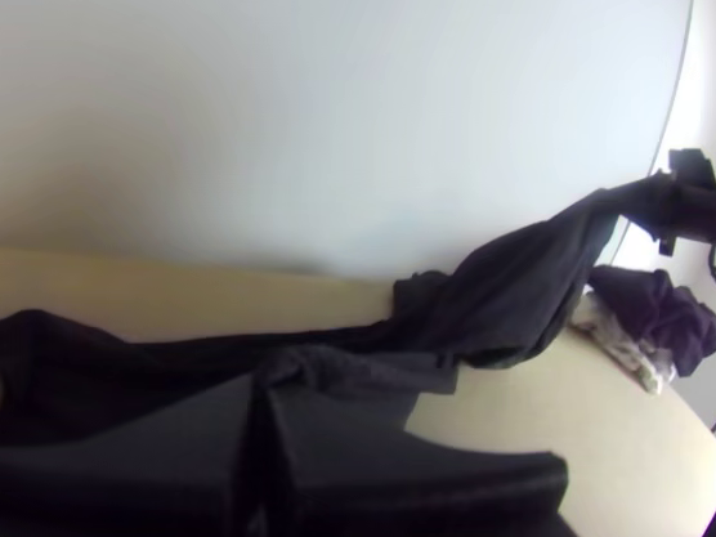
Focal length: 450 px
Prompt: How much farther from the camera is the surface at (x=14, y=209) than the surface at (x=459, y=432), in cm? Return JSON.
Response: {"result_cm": 6.6}

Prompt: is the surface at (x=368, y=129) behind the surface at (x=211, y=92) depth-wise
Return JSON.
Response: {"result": true}

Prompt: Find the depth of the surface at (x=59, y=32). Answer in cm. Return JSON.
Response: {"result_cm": 40.7}

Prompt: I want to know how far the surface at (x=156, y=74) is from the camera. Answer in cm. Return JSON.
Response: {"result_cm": 49.3}

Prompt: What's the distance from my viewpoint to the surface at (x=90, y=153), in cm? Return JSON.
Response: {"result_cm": 50.5}

